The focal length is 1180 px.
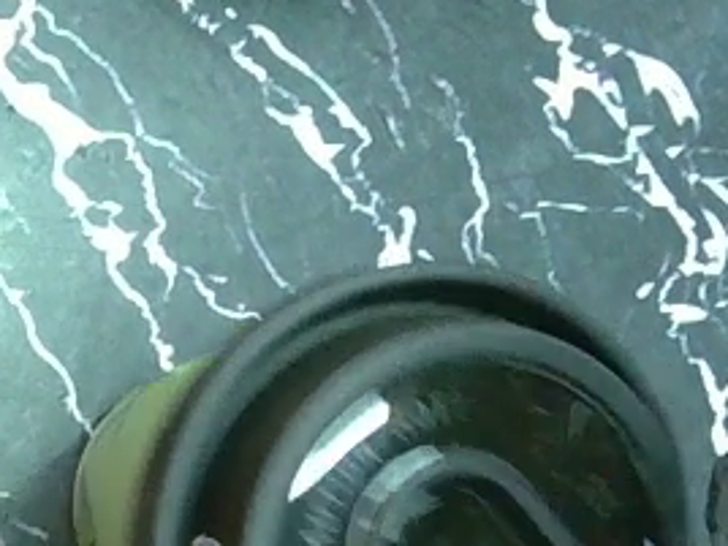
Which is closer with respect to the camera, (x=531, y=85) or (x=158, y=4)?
(x=158, y=4)

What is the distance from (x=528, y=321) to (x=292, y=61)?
0.149 meters

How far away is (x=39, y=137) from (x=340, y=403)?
14.4 centimetres

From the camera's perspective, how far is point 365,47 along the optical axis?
338 millimetres

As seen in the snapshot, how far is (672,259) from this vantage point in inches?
15.03

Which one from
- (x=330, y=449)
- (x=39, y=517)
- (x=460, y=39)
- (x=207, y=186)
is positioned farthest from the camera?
(x=460, y=39)

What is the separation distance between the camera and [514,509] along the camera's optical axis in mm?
173

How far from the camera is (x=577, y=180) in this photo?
14.50 inches

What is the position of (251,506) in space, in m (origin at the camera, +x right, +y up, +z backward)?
(-0.015, -0.032, -0.162)

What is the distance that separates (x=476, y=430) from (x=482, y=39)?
0.670 feet

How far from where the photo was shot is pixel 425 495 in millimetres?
169

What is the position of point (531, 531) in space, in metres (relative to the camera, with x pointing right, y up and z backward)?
(0.024, -0.037, -0.175)

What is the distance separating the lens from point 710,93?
404 mm

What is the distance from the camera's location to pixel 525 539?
17.6cm

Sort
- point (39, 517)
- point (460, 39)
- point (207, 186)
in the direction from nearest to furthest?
point (39, 517) → point (207, 186) → point (460, 39)

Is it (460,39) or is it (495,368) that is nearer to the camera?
(495,368)

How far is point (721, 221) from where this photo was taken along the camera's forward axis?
15.58 inches

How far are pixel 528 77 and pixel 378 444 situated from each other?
21.6 cm

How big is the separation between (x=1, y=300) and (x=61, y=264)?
1.8 cm

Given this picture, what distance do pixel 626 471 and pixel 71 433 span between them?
13.6 centimetres

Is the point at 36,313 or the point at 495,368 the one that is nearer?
the point at 495,368

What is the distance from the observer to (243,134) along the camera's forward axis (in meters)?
0.311

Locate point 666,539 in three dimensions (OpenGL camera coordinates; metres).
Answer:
(0.044, -0.040, -0.185)
